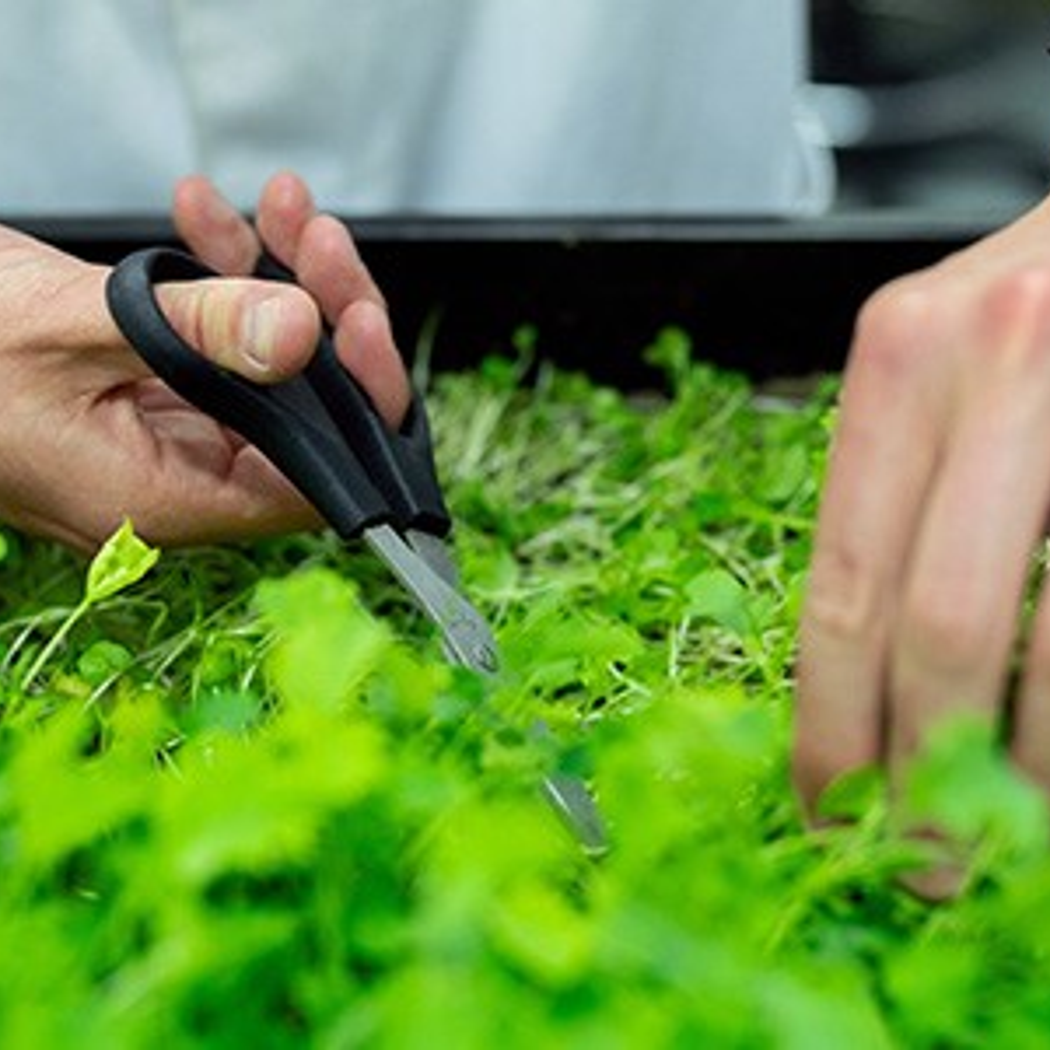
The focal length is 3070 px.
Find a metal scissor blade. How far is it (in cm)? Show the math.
Position in the image: (477, 652)
Endpoints: (390, 526), (603, 852)
Span in pixels = √((603 - 390)² + (852 - 526)²) = 389 px
True span ≈ 8.0 cm
Distance from the camera = focal length × true span / span in pixels = 3070 × 8.0 / 389 = 63.1 cm
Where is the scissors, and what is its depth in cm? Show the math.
Position in the image: (337, 467)
Endpoints: (148, 250), (603, 852)
Span in pixels = √((603 - 148)² + (852 - 250)²) = 755 px
True span ≈ 15.7 cm
Distance from the camera = focal length × true span / span in pixels = 3070 × 15.7 / 755 = 63.8 cm
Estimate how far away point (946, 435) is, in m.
0.530
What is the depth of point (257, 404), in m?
0.635
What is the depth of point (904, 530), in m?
0.532
